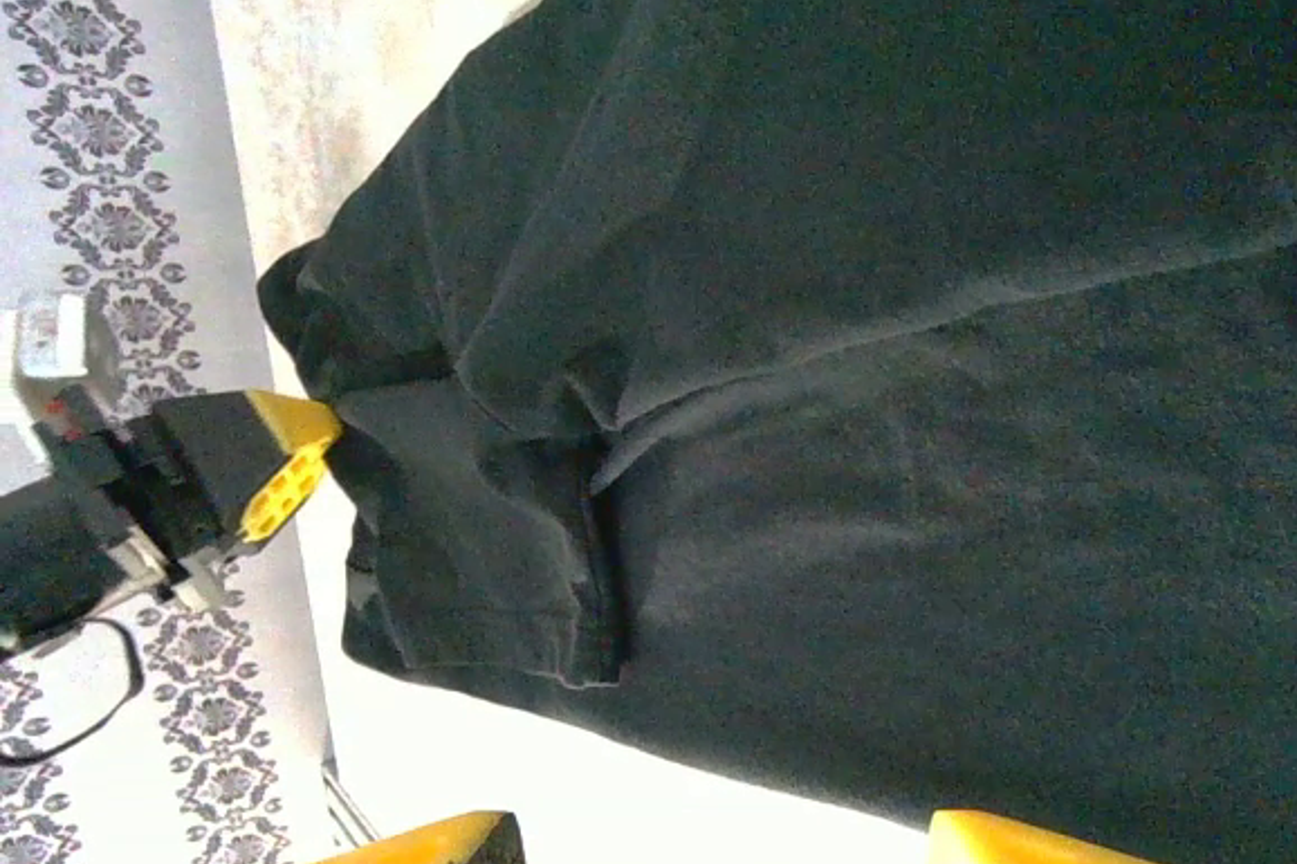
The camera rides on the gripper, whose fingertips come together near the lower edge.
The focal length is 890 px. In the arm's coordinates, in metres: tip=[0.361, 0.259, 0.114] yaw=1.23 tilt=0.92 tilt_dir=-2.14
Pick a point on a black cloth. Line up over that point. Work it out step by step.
Black cloth: pixel (880, 389)
Going straight down, the gripper lands at: (1167, 633)
Error right in the image ≈ -0.066 m
Error up in the image ≈ 0.036 m
Image right, in the arm's axes = (cos(yaw), sin(yaw)) = (cos(1.23), sin(1.23)) = (0.334, 0.942)
Image up, in the arm's axes = (-sin(yaw), cos(yaw)) = (-0.942, 0.334)
Move = error right × image right + error up × image up = -0.066 × (0.334, 0.942) + 0.036 × (-0.942, 0.334) = (-0.056, -0.050) m
New position = tip + move = (0.361, 0.259) + (-0.056, -0.050) = (0.305, 0.209) m
Distance to move = √((-0.056)² + (-0.050)²) = 0.075 m
Lined up to begin with (within 0.02 m)? 0.075 ≥ 0.02, so no
